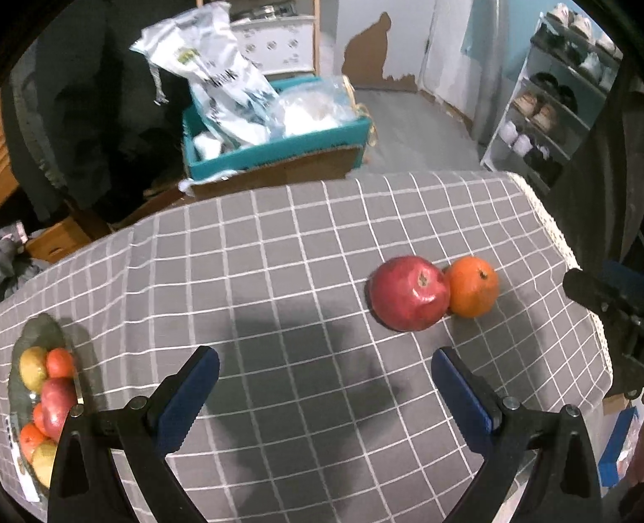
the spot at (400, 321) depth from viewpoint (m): 0.21
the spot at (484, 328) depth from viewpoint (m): 0.24
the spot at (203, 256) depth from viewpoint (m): 0.25
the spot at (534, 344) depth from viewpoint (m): 0.22
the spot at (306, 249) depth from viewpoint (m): 0.27
